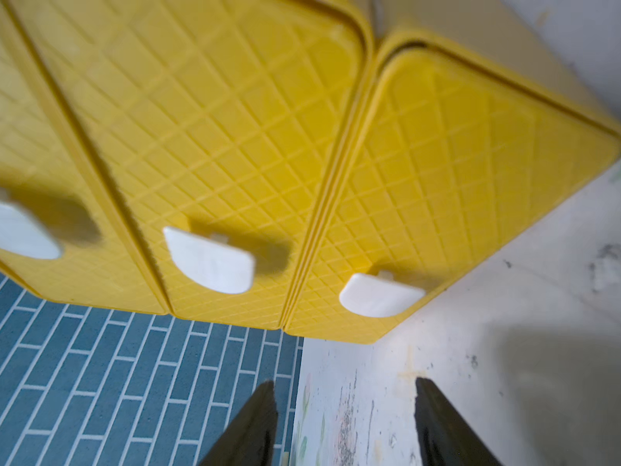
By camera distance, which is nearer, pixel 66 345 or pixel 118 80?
pixel 118 80

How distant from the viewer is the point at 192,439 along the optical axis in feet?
1.740

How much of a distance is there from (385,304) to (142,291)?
136mm

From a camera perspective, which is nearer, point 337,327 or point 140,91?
point 140,91

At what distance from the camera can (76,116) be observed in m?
0.076

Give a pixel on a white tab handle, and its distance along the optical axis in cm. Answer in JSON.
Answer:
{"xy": [210, 259], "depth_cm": 10.7}

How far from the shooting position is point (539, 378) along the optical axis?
0.250 ft

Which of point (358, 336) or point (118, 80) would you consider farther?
point (358, 336)

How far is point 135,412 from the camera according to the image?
0.540 metres

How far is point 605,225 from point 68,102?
148mm

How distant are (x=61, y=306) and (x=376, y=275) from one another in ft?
2.457

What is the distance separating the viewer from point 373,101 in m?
0.060

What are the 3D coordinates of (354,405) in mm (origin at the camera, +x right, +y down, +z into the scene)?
(39, 141, 222)

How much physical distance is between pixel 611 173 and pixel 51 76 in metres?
0.148

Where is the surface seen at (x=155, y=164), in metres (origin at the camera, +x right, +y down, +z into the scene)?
(-0.046, -0.019, 0.085)

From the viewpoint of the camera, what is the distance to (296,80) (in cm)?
6.0

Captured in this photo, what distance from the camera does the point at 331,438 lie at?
0.260m

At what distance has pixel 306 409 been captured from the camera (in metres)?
0.402
